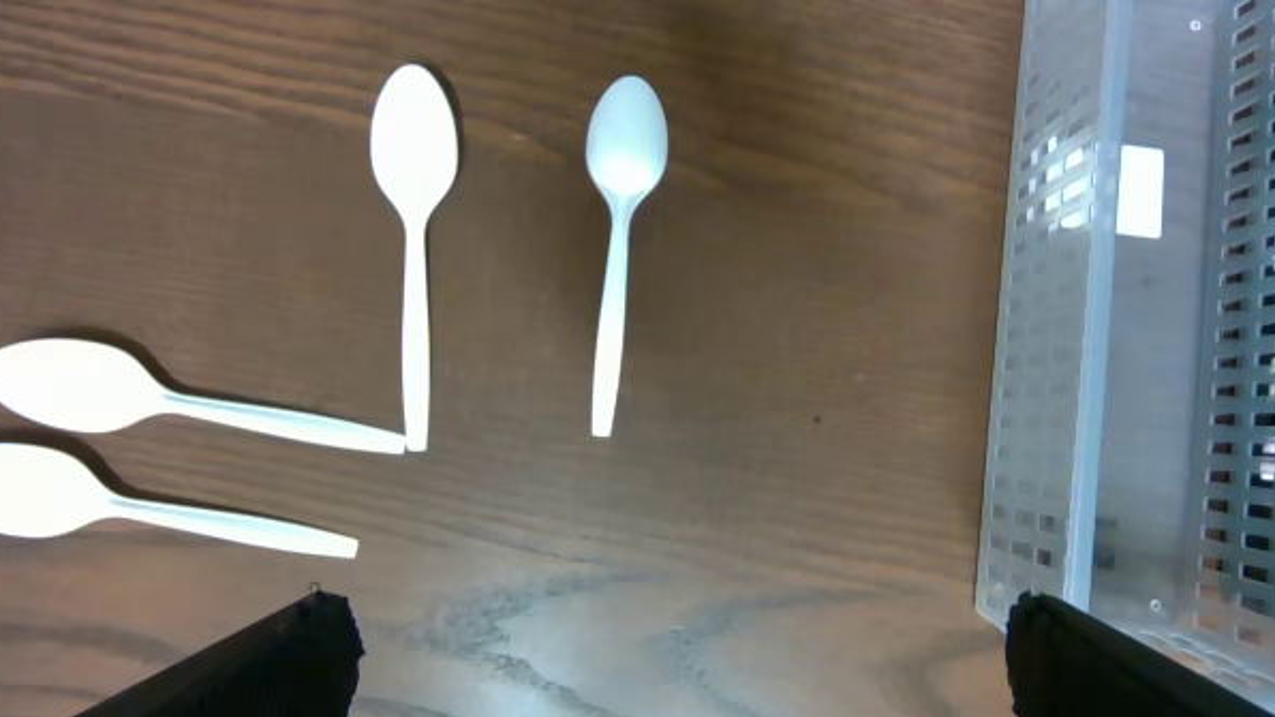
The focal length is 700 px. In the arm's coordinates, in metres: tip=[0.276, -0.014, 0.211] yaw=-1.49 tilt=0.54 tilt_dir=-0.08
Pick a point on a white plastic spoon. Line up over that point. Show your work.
White plastic spoon: pixel (43, 493)
Where the gripper would land: (627, 497)
Error right in the image ≈ -0.246 m
Error up in the image ≈ 0.001 m
Image right, in the arm's axes = (cos(yaw), sin(yaw)) = (cos(-1.49), sin(-1.49)) = (0.081, -0.997)
Image up, in the arm's axes = (-sin(yaw), cos(yaw)) = (0.997, 0.081)
Move = error right × image right + error up × image up = -0.246 × (0.081, -0.997) + 0.001 × (0.997, 0.081) = (-0.019, 0.245) m
Target = tip + move = (0.276, -0.014) + (-0.019, 0.245) = (0.257, 0.231) m
Length of the move = √((-0.019)² + 0.245²) = 0.246 m
Lined up already (within 0.02 m)? 0.246 ≥ 0.02, so no
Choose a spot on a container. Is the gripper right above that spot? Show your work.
Container: pixel (1171, 478)
Where the gripper would land: (627, 497)
Error right in the image ≈ 0.266 m
Error up in the image ≈ 0.009 m
Image right, in the arm's axes = (cos(yaw), sin(yaw)) = (cos(-1.49), sin(-1.49)) = (0.081, -0.997)
Image up, in the arm's axes = (-sin(yaw), cos(yaw)) = (0.997, 0.081)
Move = error right × image right + error up × image up = 0.266 × (0.081, -0.997) + 0.009 × (0.997, 0.081) = (0.031, -0.264) m
Target = tip + move = (0.276, -0.014) + (0.031, -0.264) = (0.307, -0.278) m
Length of the move = √(0.031² + (-0.264)²) = 0.266 m
Lined up (within 0.02 m)? 0.266 ≥ 0.02, so no
